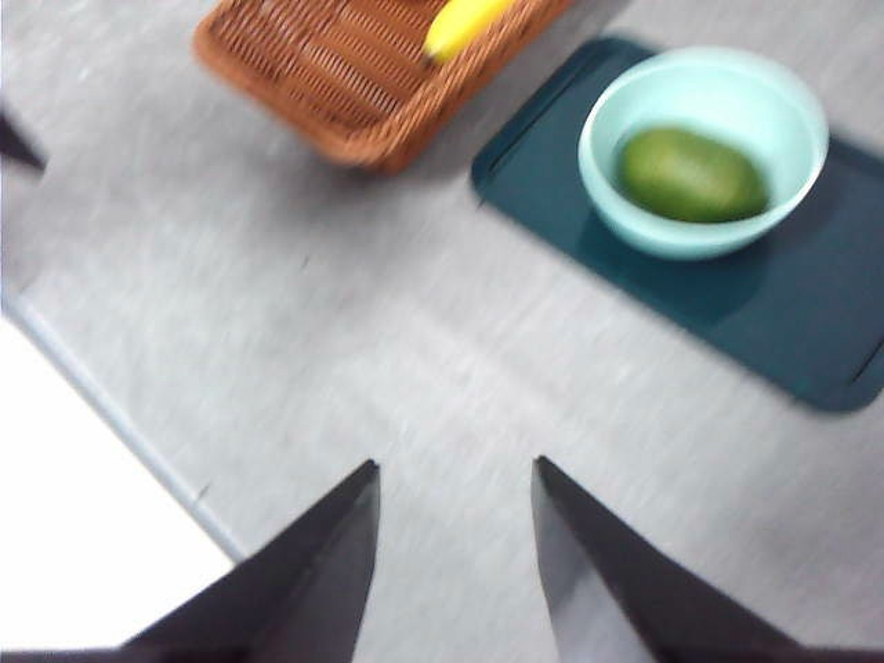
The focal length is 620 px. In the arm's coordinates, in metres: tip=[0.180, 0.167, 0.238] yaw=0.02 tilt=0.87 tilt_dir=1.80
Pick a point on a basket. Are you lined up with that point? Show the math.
Basket: at (339, 68)
Spot straight below the gripper: (549, 581)
Gap right in the picture ≈ -0.131 m
Gap up in the picture ≈ 0.351 m
Picture right, in the arm's axes = (cos(yaw), sin(yaw)) = (cos(0.02), sin(0.02)) = (1.000, 0.020)
Picture up, in the arm's axes = (-sin(yaw), cos(yaw)) = (-0.020, 1.000)
Move = gap right × picture right + gap up × picture up = -0.131 × (1.000, 0.020) + 0.351 × (-0.020, 1.000) = (-0.138, 0.348) m
Target = tip + move = (0.180, 0.167) + (-0.138, 0.348) = (0.042, 0.515) m
Distance to move = √((-0.138)² + 0.348²) = 0.374 m
Lined up (within 0.02 m)? 0.374 ≥ 0.02, so no
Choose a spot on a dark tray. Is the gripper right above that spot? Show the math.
Dark tray: at (790, 304)
Spot straight below the gripper: (549, 581)
Gap right in the picture ≈ 0.138 m
Gap up in the picture ≈ 0.139 m
Picture right, in the arm's axes = (cos(yaw), sin(yaw)) = (cos(0.02), sin(0.02)) = (1.000, 0.020)
Picture up, in the arm's axes = (-sin(yaw), cos(yaw)) = (-0.020, 1.000)
Move = gap right × picture right + gap up × picture up = 0.138 × (1.000, 0.020) + 0.139 × (-0.020, 1.000) = (0.135, 0.142) m
Target = tip + move = (0.180, 0.167) + (0.135, 0.142) = (0.315, 0.309) m
Distance to move = √(0.135² + 0.142²) = 0.196 m
Lined up (within 0.02 m)? 0.196 ≥ 0.02, so no
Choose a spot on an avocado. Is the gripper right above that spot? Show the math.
Avocado: at (677, 173)
Spot straight below the gripper: (549, 581)
Gap right in the picture ≈ 0.083 m
Gap up in the picture ≈ 0.196 m
Picture right, in the arm's axes = (cos(yaw), sin(yaw)) = (cos(0.02), sin(0.02)) = (1.000, 0.020)
Picture up, in the arm's axes = (-sin(yaw), cos(yaw)) = (-0.020, 1.000)
Move = gap right × picture right + gap up × picture up = 0.083 × (1.000, 0.020) + 0.196 × (-0.020, 1.000) = (0.079, 0.198) m
Target = tip + move = (0.180, 0.167) + (0.079, 0.198) = (0.259, 0.365) m
Distance to move = √(0.079² + 0.198²) = 0.213 m
Lined up (within 0.02 m)? 0.213 ≥ 0.02, so no
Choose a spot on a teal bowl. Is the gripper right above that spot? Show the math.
Teal bowl: at (735, 97)
Spot straight below the gripper: (549, 581)
Gap right in the picture ≈ 0.122 m
Gap up in the picture ≈ 0.250 m
Picture right, in the arm's axes = (cos(yaw), sin(yaw)) = (cos(0.02), sin(0.02)) = (1.000, 0.020)
Picture up, in the arm's axes = (-sin(yaw), cos(yaw)) = (-0.020, 1.000)
Move = gap right × picture right + gap up × picture up = 0.122 × (1.000, 0.020) + 0.250 × (-0.020, 1.000) = (0.117, 0.252) m
Target = tip + move = (0.180, 0.167) + (0.117, 0.252) = (0.297, 0.419) m
Distance to move = √(0.117² + 0.252²) = 0.278 m
Lined up (within 0.02 m)? 0.278 ≥ 0.02, so no
